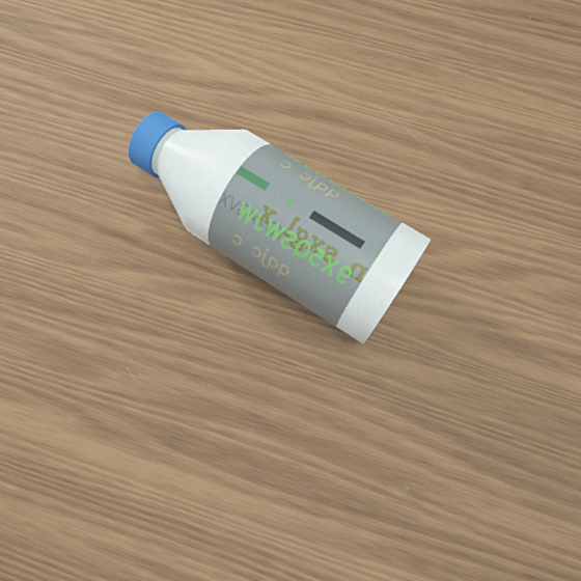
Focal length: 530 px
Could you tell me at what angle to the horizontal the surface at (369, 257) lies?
approximately 4 deg
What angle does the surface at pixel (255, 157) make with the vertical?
approximately 67 deg
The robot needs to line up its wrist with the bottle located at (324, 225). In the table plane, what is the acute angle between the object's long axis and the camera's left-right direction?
approximately 34 deg
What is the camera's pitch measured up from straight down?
approximately 14 deg
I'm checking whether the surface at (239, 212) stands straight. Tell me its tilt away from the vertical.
approximately 60 deg
